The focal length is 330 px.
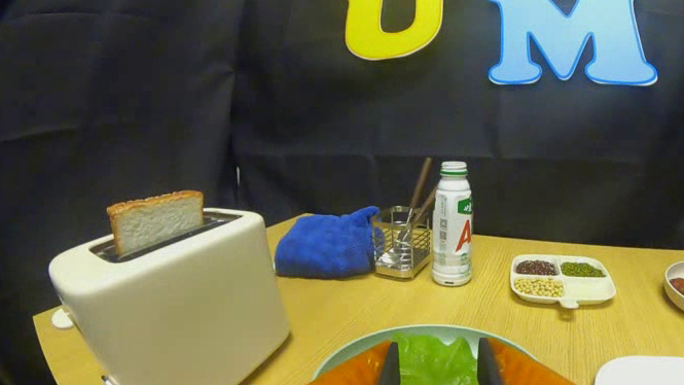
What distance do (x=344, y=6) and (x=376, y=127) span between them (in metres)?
0.405

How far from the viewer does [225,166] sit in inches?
41.89

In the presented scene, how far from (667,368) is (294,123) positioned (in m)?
0.971

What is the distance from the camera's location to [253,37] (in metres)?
0.949

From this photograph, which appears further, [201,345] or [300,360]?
[300,360]

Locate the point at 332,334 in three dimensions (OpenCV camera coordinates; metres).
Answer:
(-0.022, 0.197, 0.375)

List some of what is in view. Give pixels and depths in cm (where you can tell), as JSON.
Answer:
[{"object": "pale green plate", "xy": [349, 352]}, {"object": "single toaster", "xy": [174, 311], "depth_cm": 21.9}]

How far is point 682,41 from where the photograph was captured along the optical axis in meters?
0.308

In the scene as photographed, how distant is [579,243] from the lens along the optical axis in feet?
1.776

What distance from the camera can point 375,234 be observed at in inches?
21.10

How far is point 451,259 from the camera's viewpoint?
458 millimetres

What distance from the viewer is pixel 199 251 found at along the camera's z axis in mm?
251

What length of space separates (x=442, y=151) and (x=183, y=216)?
55.0 centimetres

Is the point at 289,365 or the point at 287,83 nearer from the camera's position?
the point at 289,365

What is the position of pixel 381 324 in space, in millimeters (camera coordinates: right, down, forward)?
(41, 191, 387)

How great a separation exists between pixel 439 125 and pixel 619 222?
45.4 centimetres

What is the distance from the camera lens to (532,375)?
0.091 meters

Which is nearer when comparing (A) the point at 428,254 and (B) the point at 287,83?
(A) the point at 428,254
